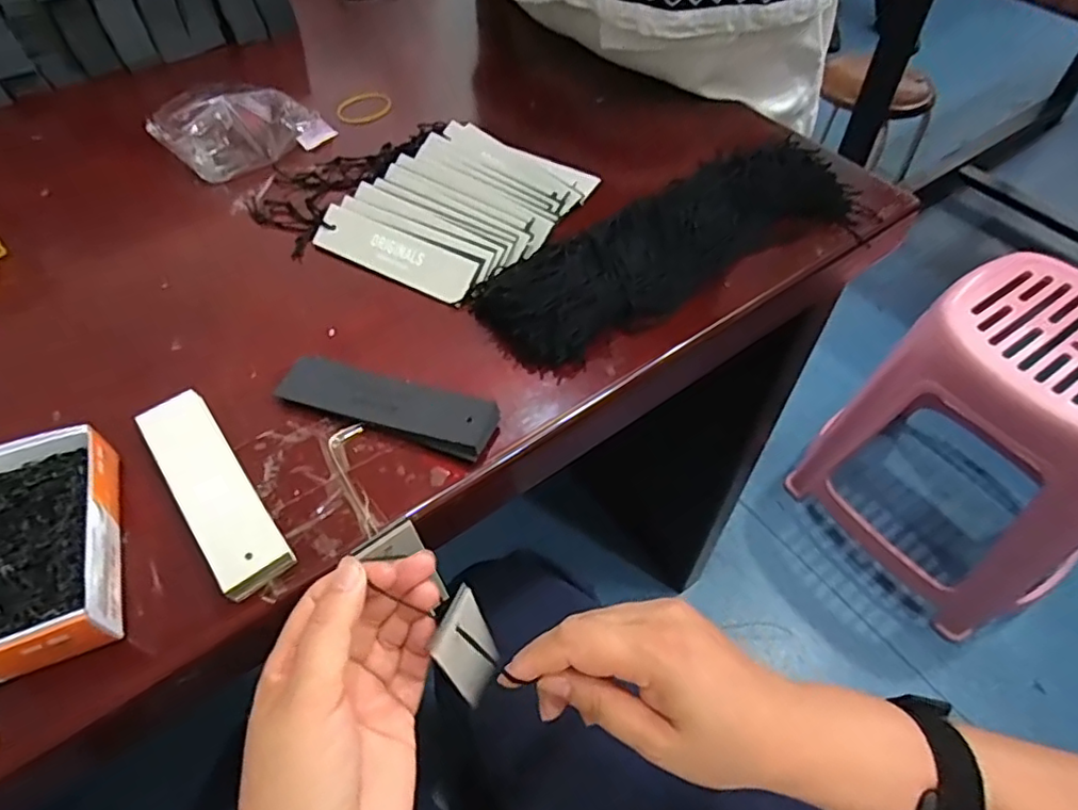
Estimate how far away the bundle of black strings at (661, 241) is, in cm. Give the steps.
Opposite edges: (495, 336), (830, 164)
True span ≈ 26.7 cm
Apparent span = √((830 - 495)² + (336 - 164)²) = 377 px
Focal length ≈ 640 px
Distance from the camera = focal length × true span / apparent span = 640 × 26.7 / 377 = 45.3 cm
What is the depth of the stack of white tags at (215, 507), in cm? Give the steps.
Opposite edges: (170, 398), (265, 585)
True span ≈ 11.0 cm
Apparent span = √((265 - 170)² + (585 - 398)²) = 210 px
Distance from the camera = focal length × true span / apparent span = 640 × 11.0 / 210 = 33.5 cm
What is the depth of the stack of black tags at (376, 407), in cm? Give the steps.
Opposite edges: (290, 367), (494, 435)
True span ≈ 12.3 cm
Apparent span = √((494 - 290)² + (435 - 367)²) = 215 px
Distance from the camera = focal length × true span / apparent span = 640 × 12.3 / 215 = 36.6 cm
